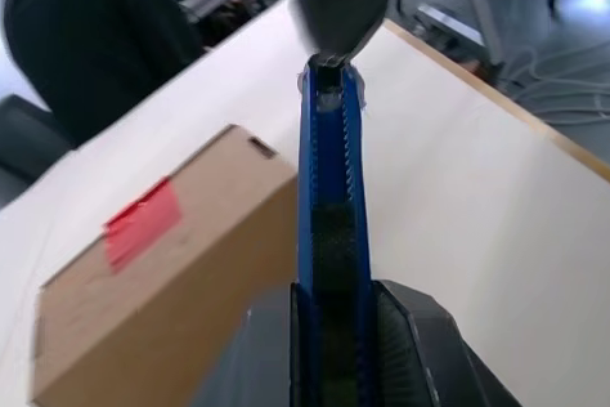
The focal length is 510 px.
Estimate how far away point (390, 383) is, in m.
0.079
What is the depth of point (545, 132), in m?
0.234
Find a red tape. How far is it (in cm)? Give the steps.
Pixel: (155, 213)
Opposite edges: (107, 251), (174, 195)
Span in the image = √((174 − 107)² + (251 − 195)²) = 87 px
True span ≈ 4.8 cm
Distance = focal length × true span / span in the image = 510 × 4.8 / 87 = 28.1 cm
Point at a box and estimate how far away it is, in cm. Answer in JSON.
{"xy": [140, 314], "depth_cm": 22.5}
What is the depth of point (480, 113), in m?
0.270
